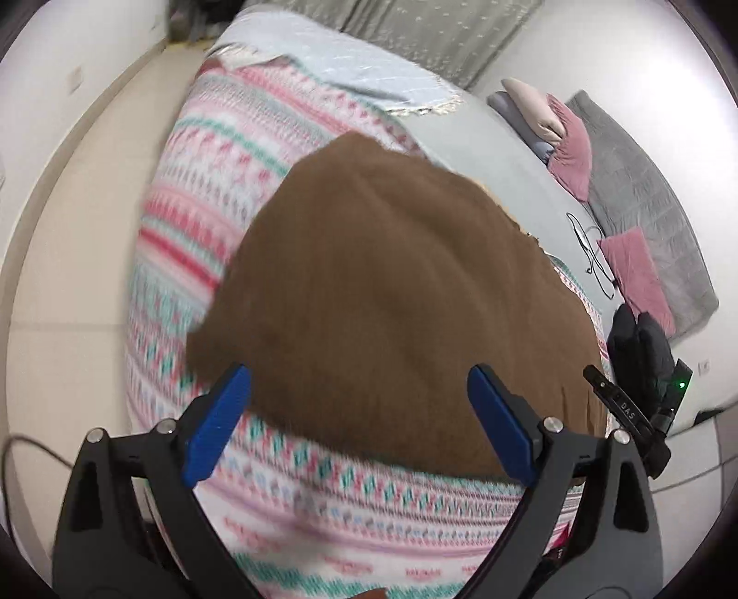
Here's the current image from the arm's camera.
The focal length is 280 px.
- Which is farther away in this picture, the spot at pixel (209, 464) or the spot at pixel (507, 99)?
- The spot at pixel (507, 99)
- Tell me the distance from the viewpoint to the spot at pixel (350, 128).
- 39.6 centimeters
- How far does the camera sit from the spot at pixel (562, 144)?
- 115.9 centimeters
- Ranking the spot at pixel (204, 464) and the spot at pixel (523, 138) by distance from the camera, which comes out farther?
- The spot at pixel (523, 138)
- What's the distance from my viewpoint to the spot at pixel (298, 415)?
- 16.6 centimeters
